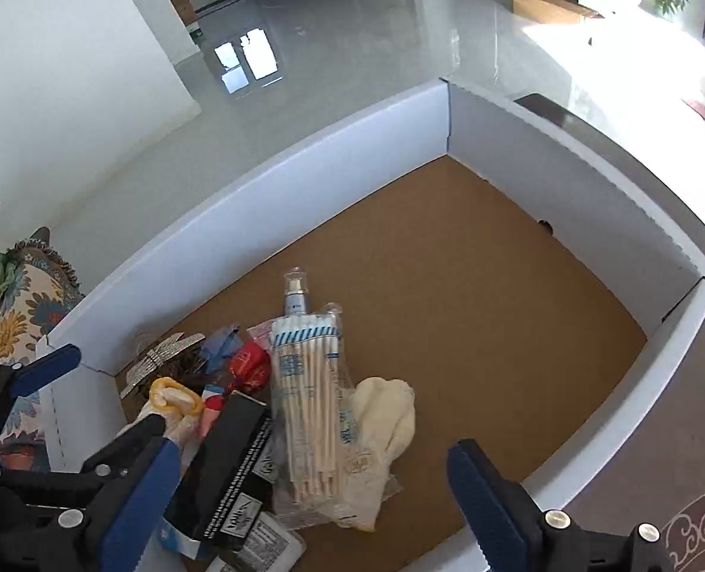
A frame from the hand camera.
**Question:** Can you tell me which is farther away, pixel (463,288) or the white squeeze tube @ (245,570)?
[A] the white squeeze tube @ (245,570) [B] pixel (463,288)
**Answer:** B

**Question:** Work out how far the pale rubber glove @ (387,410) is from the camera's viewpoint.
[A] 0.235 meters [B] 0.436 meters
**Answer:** A

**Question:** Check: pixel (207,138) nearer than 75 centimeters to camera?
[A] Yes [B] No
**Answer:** B

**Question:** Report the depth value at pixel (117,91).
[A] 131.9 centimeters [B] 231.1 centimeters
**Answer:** A

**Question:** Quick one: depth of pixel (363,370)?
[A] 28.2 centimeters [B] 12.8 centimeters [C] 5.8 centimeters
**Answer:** A

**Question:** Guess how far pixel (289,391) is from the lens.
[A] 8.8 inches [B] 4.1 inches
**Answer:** A

